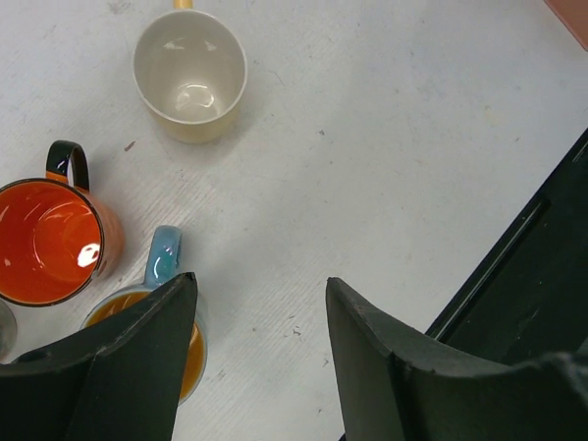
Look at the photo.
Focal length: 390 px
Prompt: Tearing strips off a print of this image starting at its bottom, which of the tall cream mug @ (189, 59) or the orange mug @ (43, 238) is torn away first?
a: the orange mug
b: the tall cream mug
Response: a: the orange mug

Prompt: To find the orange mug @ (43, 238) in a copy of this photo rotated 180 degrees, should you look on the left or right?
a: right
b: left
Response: a: right

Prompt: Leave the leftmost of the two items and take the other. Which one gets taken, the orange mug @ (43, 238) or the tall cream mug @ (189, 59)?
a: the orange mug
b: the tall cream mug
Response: b: the tall cream mug

